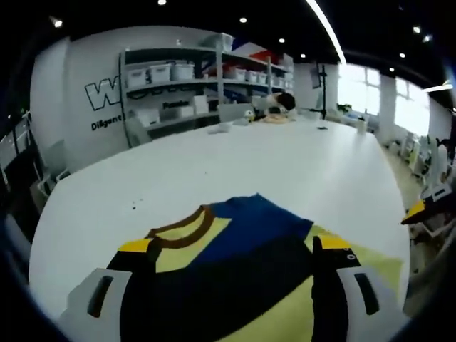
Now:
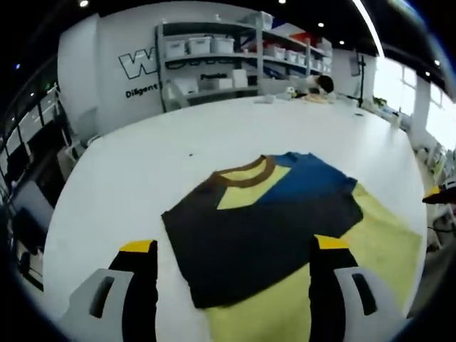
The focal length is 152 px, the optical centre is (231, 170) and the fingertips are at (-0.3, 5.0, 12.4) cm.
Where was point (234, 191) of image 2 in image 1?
[168, 253]
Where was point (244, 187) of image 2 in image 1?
[179, 247]
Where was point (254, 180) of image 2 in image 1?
[190, 238]
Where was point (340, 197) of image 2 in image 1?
[292, 244]
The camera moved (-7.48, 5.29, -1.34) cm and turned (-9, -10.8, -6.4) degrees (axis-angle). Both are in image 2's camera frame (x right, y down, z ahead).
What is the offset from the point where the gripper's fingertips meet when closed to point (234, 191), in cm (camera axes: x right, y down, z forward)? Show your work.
In image 1: (168, 253)
Lens distortion: too large to triangulate
Depth by eye ≈ 25.0 cm
Right of the camera = (x - centre x) × depth / focal length = (234 - 231) × 25.0 / 152 = 0.5 cm
Down from the camera = (y - centre y) × depth / focal length = (191 - 170) × 25.0 / 152 = 3.5 cm
From the fingertips = (right, down, depth) - fingertips = (0.5, 3.5, 25.0) - (-0.3, 5.0, 12.4) = (0.8, -1.5, 12.6) cm
Between the fingers? no
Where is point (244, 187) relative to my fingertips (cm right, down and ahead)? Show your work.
In image 1: (179, 247)
Lens distortion: too large to triangulate
Depth by eye ≈ 25.7 cm
Right of the camera = (x - centre x) × depth / focal length = (244 - 231) × 25.7 / 152 = 2.2 cm
Down from the camera = (y - centre y) × depth / focal length = (187 - 170) × 25.7 / 152 = 2.9 cm
From the fingertips = (right, down, depth) - fingertips = (2.2, 2.9, 25.7) - (-0.3, 5.0, 12.4) = (2.5, -2.1, 13.3) cm
Between the fingers? no
